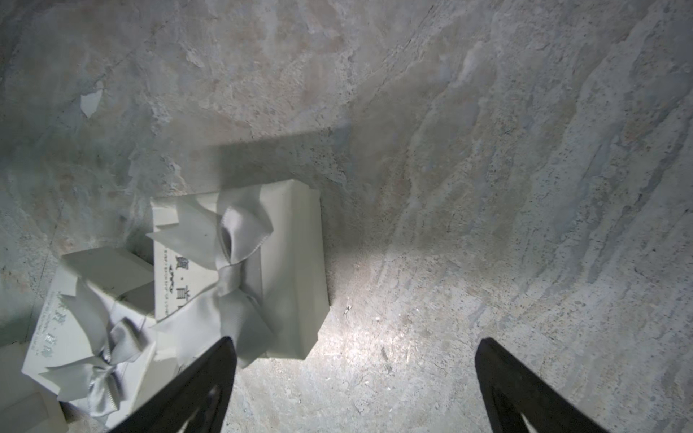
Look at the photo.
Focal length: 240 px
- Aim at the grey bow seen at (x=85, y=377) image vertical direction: down
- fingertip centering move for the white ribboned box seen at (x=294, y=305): 27mm to the left / 4mm up
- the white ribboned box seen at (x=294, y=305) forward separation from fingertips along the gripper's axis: 19mm
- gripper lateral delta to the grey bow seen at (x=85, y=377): 151mm to the left
